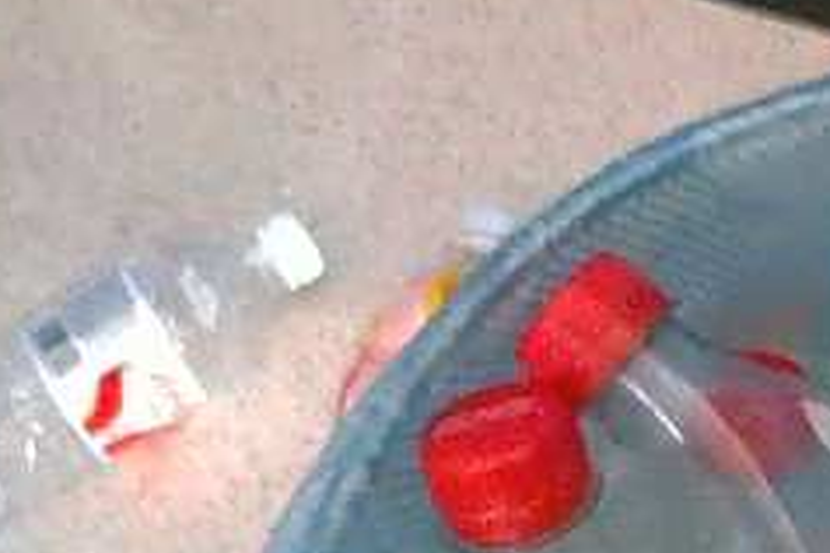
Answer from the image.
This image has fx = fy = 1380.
Query: What's the grasp width for the red cap @ [506, 460]?
Result: roughly 2.8 cm
Query: Report the depth value at the red cap @ [506, 460].
Result: roughly 24.2 cm
